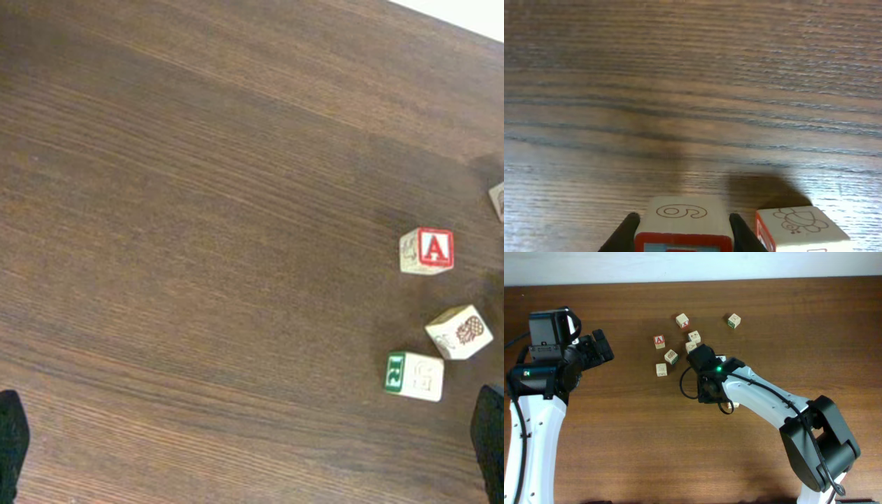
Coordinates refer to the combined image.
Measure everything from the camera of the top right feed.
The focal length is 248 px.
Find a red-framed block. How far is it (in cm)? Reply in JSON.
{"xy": [685, 243], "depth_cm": 7.0}
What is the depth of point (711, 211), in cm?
8.6
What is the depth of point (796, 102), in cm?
11.7
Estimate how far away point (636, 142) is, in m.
0.12
